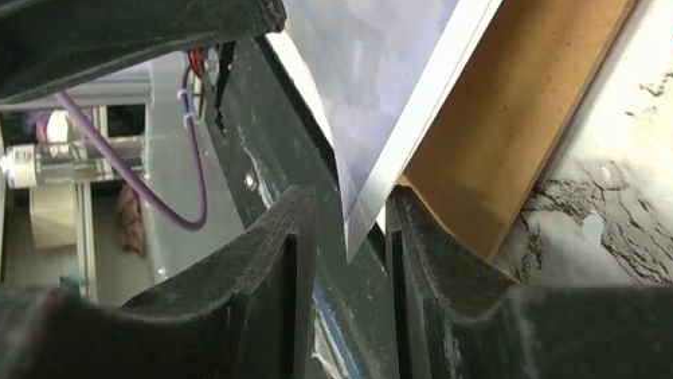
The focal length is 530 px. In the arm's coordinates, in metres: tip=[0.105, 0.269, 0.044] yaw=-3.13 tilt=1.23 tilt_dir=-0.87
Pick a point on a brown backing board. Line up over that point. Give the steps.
Brown backing board: at (571, 32)
Where the gripper would land: (436, 189)
Gap right in the picture: about 0.052 m
Gap up in the picture: about 0.041 m
Picture right, in the arm's axes = (cos(yaw), sin(yaw)) = (cos(-3.13), sin(-3.13)) = (-1.000, -0.012)
Picture up, in the arm's axes = (-sin(yaw), cos(yaw)) = (0.012, -1.000)
Move = gap right * picture right + gap up * picture up = 0.052 * (-1.000, -0.012) + 0.041 * (0.012, -1.000) = (-0.052, -0.042) m
New position = tip + move = (0.105, 0.269) + (-0.052, -0.042) = (0.053, 0.227) m
Length of the move = sqrt((-0.052)^2 + (-0.042)^2) = 0.067 m
Lined up already (within 0.02 m)? 0.067 >= 0.02, so no
